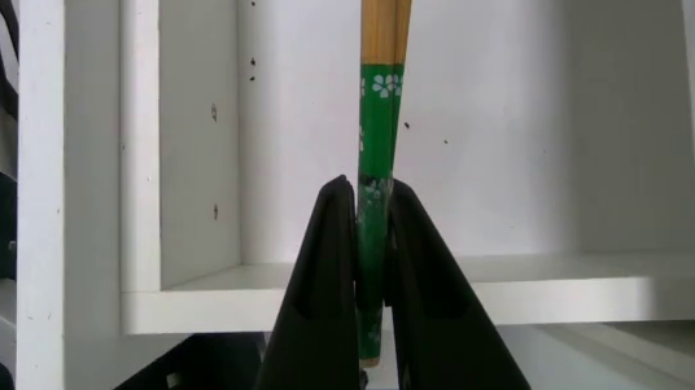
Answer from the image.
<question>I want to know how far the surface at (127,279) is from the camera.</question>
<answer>The picture puts the surface at (127,279) at a depth of 186 mm.</answer>
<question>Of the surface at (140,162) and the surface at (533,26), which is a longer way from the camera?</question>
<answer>Comparing the surface at (140,162) with the surface at (533,26), the object at greater depth is the surface at (533,26).</answer>
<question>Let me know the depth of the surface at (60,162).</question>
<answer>The distance between the lens and the surface at (60,162) is 154 mm.</answer>
